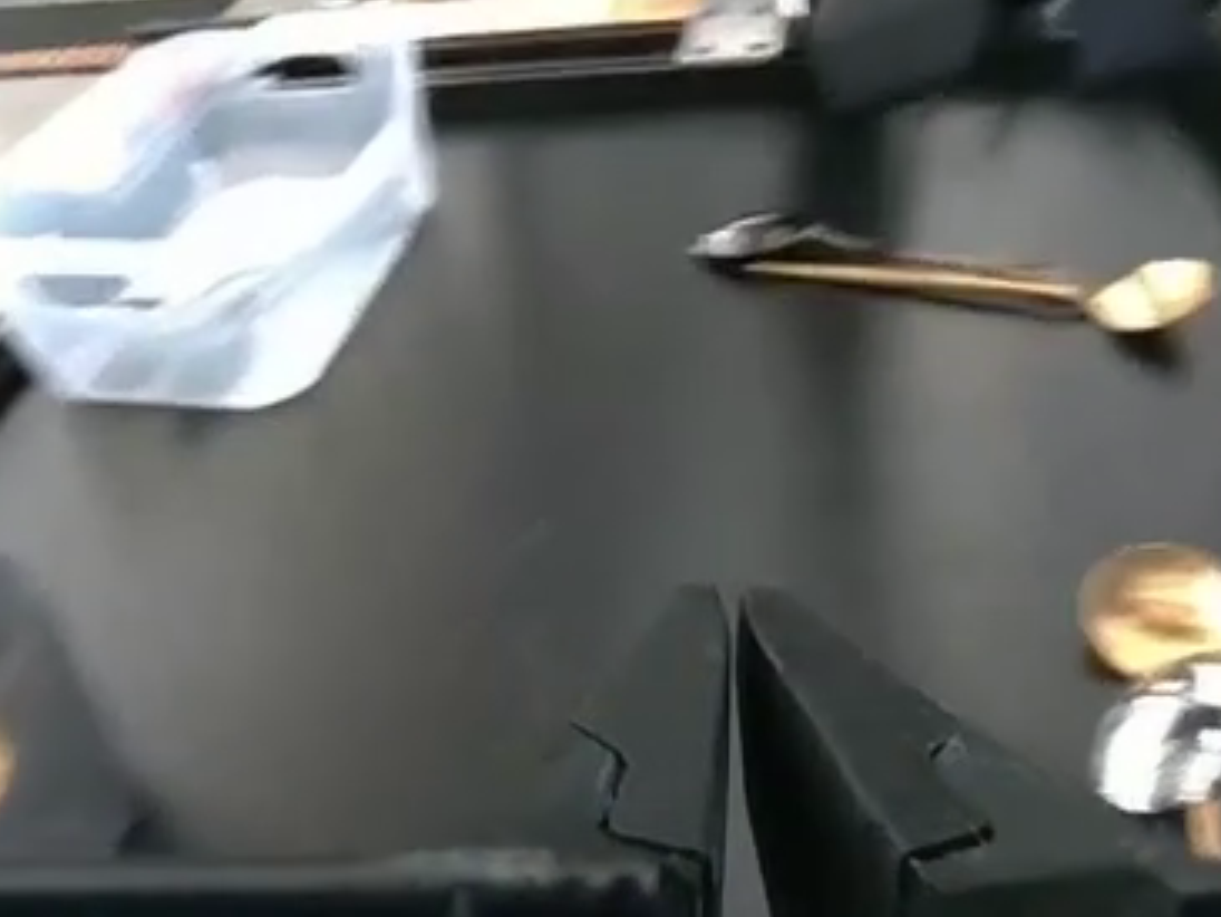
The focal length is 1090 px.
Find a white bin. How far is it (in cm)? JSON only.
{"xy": [215, 195], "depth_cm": 54.8}
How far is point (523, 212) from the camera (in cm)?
51.3
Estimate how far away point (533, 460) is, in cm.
38.6
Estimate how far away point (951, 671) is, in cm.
29.8
